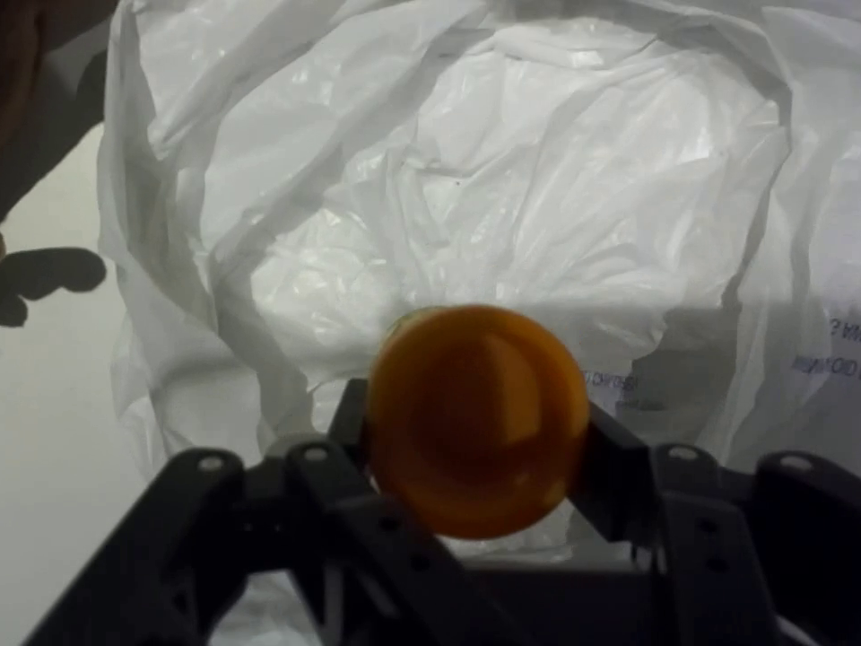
the orange cup at column 476, row 388 measured width = 5 cm
the orange cup at column 476, row 388 depth from viewpoint = 15 cm
the plastic bag at column 608, row 164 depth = 26 cm
